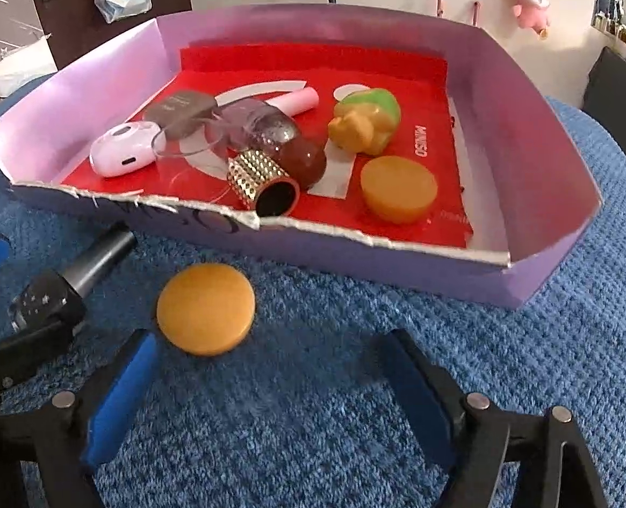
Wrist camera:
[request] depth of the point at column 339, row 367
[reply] about 115 millimetres
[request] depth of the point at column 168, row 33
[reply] about 255 millimetres
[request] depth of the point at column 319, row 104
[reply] about 228 millimetres
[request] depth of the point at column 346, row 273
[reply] about 133 millimetres
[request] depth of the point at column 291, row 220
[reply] about 107 millimetres
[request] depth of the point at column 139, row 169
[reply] about 182 millimetres
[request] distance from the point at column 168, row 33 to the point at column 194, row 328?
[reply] about 307 millimetres
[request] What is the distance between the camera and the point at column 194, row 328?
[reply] about 107 millimetres
